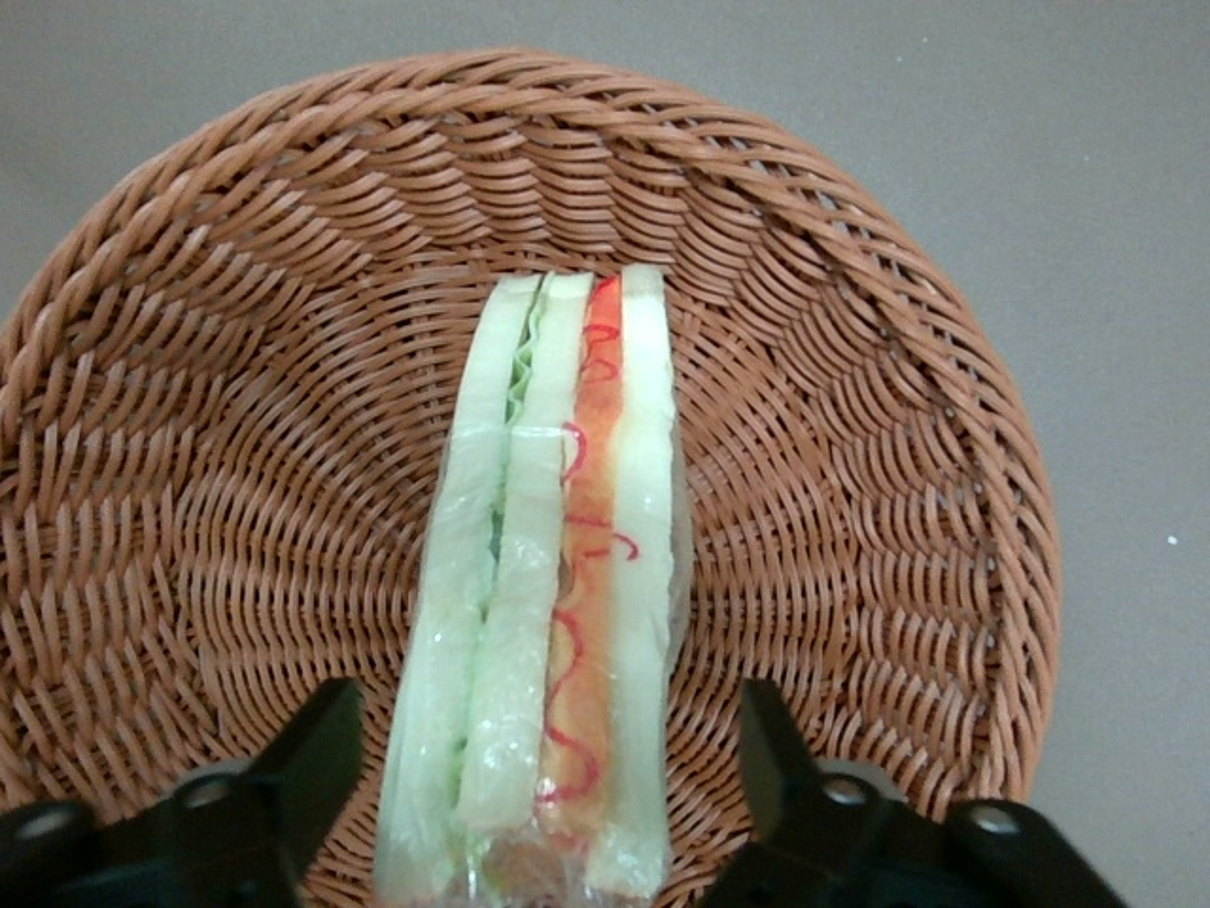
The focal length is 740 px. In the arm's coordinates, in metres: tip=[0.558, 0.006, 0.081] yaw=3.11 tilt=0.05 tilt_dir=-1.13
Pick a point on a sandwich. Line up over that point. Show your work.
Sandwich: at (549, 608)
Going straight down, the gripper lands at: (555, 698)
Error right in the picture ≈ 0.002 m
Error up in the picture ≈ 0.029 m
Picture right, in the arm's axes = (cos(yaw), sin(yaw)) = (cos(3.11), sin(3.11)) = (-1.000, 0.032)
Picture up, in the arm's axes = (-sin(yaw), cos(yaw)) = (-0.032, -1.000)
Move = error right × picture right + error up × picture up = 0.002 × (-1.000, 0.032) + 0.029 × (-0.032, -1.000) = (-0.003, -0.029) m
Target = tip + move = (0.558, 0.006) + (-0.003, -0.029) = (0.555, -0.023) m
Distance to move = √((-0.003)² + (-0.029)²) = 0.029 m
Lined up already (within 0.02 m)? 0.029 ≥ 0.02, so no
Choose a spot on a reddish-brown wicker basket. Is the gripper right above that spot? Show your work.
Reddish-brown wicker basket: at (227, 377)
Going straight down, the gripper lands at: (555, 698)
Error right in the picture ≈ -0.106 m
Error up in the picture ≈ 0.072 m
Picture right, in the arm's axes = (cos(yaw), sin(yaw)) = (cos(3.11), sin(3.11)) = (-1.000, 0.032)
Picture up, in the arm's axes = (-sin(yaw), cos(yaw)) = (-0.032, -1.000)
Move = error right × picture right + error up × picture up = -0.106 × (-1.000, 0.032) + 0.072 × (-0.032, -1.000) = (0.104, -0.075) m
Target = tip + move = (0.558, 0.006) + (0.104, -0.075) = (0.662, -0.069) m
Distance to move = √(0.104² + (-0.075)²) = 0.128 m
Lined up (within 0.02 m)? 0.128 ≥ 0.02, so no
